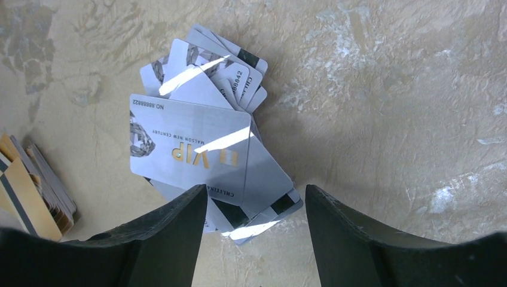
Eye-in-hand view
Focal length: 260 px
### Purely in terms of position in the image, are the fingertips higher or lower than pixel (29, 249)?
Higher.

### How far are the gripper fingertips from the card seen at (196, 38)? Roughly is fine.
0.09 metres.

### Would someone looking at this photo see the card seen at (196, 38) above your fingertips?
Yes.

